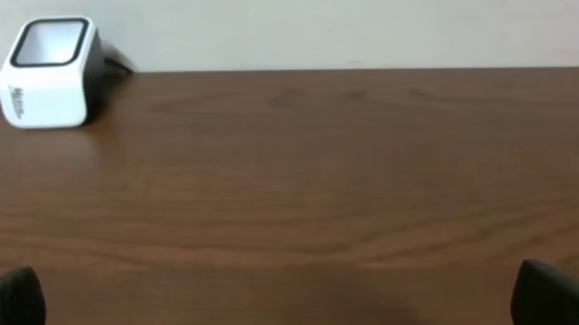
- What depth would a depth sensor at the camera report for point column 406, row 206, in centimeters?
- 36.7cm
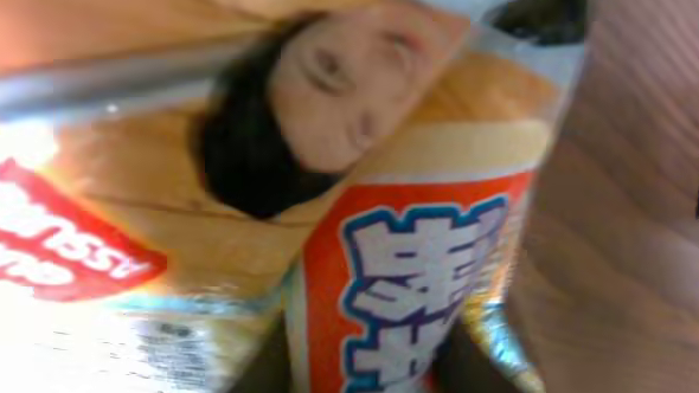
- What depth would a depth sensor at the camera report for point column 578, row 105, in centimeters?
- 12.8cm
